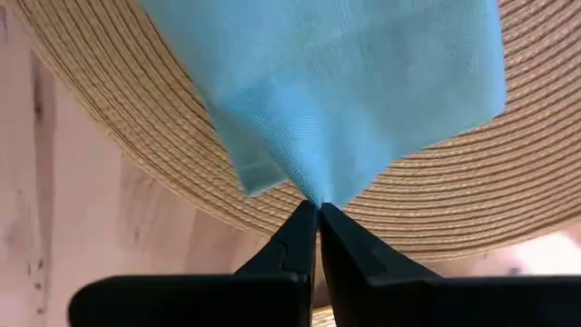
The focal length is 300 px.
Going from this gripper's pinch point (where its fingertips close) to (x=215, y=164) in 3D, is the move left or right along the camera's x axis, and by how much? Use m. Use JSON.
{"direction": "left", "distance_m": 0.048}

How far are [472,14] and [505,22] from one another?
22 millimetres

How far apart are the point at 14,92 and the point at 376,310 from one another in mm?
174

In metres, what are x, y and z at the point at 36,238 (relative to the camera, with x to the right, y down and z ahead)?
(-0.155, 0.045, 0.178)

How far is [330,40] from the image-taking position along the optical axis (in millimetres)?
116

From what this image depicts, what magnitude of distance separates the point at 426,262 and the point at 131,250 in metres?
0.184

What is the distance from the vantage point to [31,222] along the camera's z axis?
6.79 inches

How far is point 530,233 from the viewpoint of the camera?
173mm

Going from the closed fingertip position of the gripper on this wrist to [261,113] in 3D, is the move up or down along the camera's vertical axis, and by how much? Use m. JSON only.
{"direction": "up", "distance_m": 0.039}

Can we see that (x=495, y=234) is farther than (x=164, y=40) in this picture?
Yes

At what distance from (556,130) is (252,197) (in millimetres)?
157

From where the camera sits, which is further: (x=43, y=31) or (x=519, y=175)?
(x=519, y=175)

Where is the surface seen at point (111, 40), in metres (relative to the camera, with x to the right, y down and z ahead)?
(-0.076, -0.053, 0.124)

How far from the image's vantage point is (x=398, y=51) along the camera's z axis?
120mm

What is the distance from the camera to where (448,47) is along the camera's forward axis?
0.393ft

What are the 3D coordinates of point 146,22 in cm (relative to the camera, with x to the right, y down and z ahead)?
(-5.9, -5.9, 12.0)

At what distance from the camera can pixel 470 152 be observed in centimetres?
15.0

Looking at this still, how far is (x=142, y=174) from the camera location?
15.5 cm

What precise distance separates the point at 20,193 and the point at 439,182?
23.1 cm

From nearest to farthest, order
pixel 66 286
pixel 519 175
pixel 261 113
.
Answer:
1. pixel 261 113
2. pixel 519 175
3. pixel 66 286

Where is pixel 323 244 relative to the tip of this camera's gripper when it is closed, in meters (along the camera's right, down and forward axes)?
(0.000, 0.006, -0.018)

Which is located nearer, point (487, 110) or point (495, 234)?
point (487, 110)

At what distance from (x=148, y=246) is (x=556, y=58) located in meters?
0.233

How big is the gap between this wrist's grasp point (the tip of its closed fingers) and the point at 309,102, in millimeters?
46

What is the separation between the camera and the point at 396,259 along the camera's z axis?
0.064 m

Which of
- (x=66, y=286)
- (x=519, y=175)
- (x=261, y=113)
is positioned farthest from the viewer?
(x=66, y=286)

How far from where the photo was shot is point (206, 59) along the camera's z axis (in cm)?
11.5
